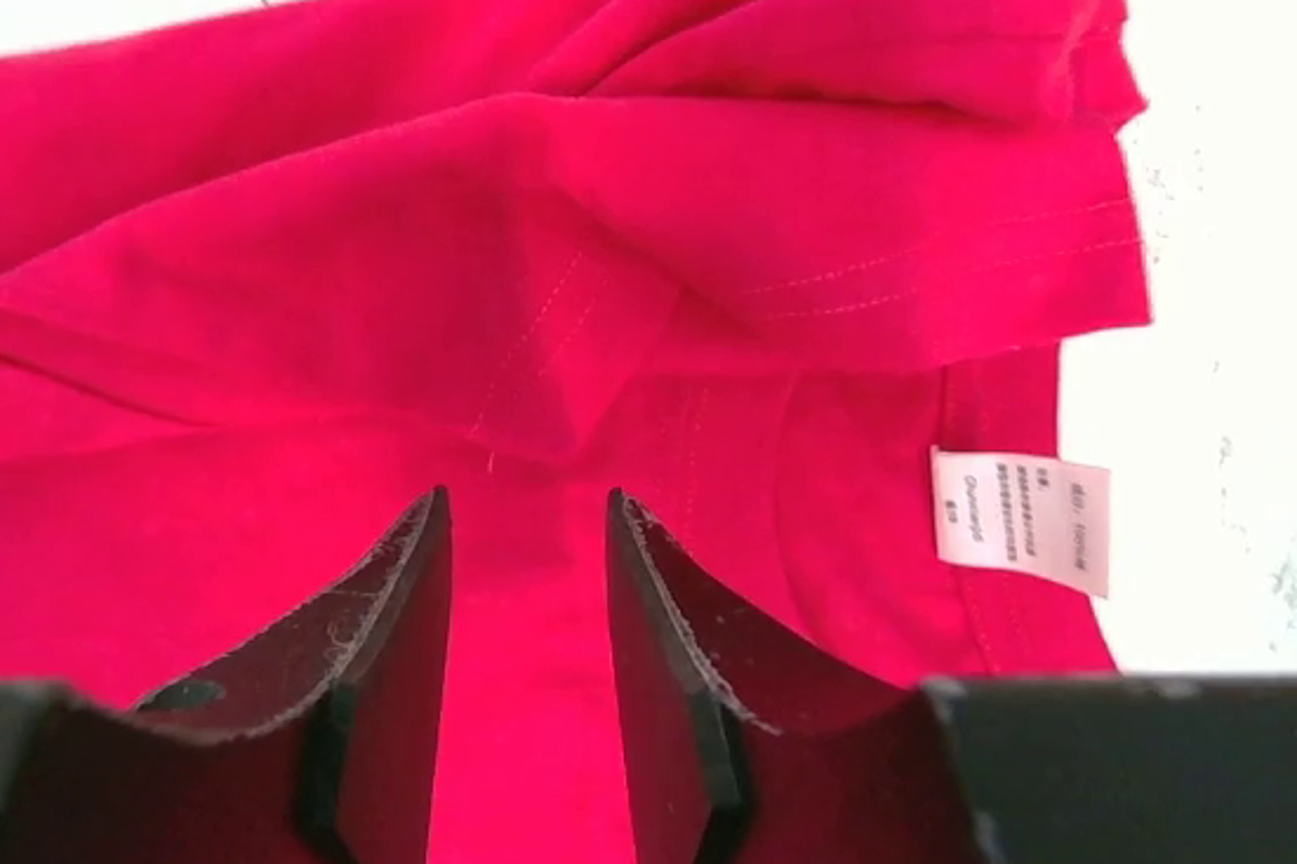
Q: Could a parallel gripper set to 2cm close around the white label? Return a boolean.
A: false
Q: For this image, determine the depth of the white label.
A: roughly 18.3cm
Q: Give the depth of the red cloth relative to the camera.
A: roughly 16.2cm
